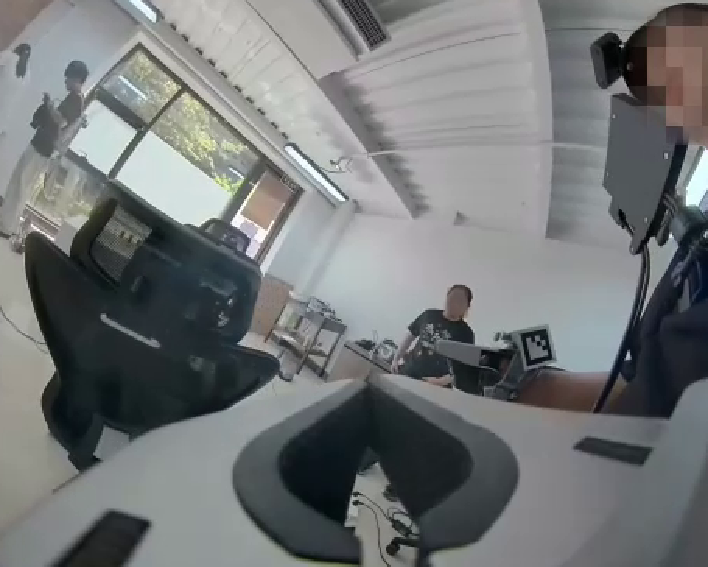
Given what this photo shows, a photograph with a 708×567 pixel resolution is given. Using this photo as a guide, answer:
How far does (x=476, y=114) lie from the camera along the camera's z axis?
6.540ft

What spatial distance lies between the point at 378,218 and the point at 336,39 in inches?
162.37

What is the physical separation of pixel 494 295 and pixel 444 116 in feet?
9.36

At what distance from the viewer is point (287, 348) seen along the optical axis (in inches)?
190.90

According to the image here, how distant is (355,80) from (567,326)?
4556mm

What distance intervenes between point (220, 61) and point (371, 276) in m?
5.07

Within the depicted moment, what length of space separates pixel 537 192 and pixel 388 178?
2.47 meters

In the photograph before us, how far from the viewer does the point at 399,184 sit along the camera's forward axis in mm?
4093

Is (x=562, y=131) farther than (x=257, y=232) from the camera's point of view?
No

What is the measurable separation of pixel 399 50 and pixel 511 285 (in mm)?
3679

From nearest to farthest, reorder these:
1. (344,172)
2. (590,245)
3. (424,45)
(424,45) < (590,245) < (344,172)

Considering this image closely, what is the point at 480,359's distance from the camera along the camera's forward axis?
0.38m

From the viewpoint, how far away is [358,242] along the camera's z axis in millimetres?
5577

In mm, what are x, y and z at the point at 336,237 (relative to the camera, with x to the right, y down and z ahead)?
(-448, -1174, 5909)

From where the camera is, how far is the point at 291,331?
5.09 metres

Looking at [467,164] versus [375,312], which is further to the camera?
[375,312]

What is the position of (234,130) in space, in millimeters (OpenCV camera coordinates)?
(-2588, -3116, 4026)

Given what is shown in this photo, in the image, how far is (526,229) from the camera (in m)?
3.39

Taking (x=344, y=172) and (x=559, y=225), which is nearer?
(x=559, y=225)

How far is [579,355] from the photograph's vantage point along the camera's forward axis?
8.119ft

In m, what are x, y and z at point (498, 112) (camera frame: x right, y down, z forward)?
(1.536, -1.801, 1.820)

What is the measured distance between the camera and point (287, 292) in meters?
5.45

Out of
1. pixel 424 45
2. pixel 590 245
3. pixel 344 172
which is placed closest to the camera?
pixel 424 45
